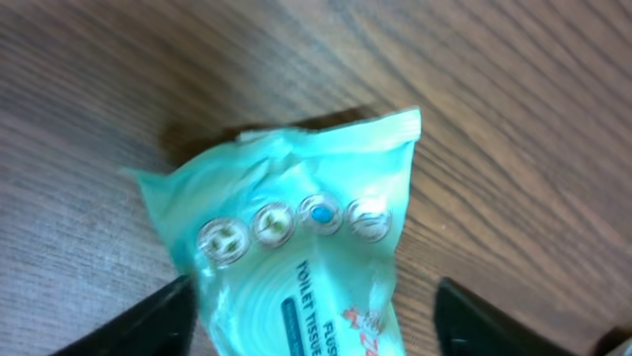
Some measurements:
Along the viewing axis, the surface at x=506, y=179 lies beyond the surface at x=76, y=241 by 0.045 m.
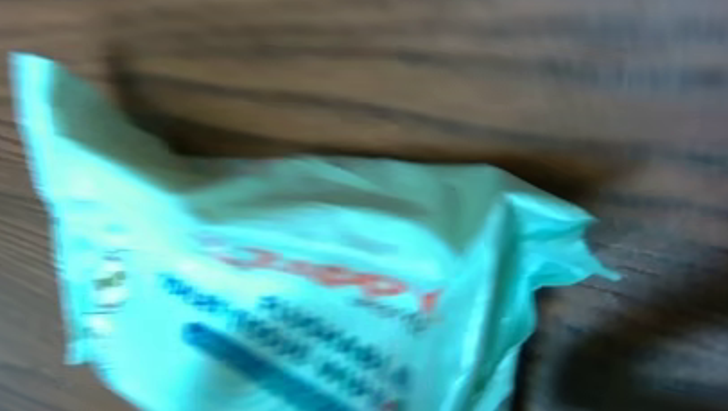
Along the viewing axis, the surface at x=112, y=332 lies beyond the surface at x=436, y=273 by 0.031 m.
